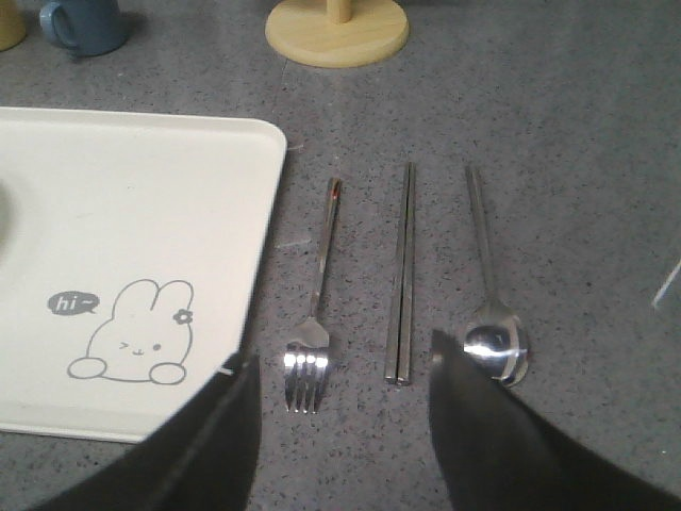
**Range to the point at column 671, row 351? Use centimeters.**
Around 30.2 centimeters

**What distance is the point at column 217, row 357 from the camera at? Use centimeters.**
Around 30.3 centimeters

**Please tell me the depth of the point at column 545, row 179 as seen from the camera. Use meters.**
Around 0.399 meters

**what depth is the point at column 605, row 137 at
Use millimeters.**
Around 429 millimeters

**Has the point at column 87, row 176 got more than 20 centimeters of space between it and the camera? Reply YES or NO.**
YES

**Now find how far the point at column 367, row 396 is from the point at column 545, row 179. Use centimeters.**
Around 22.3 centimeters

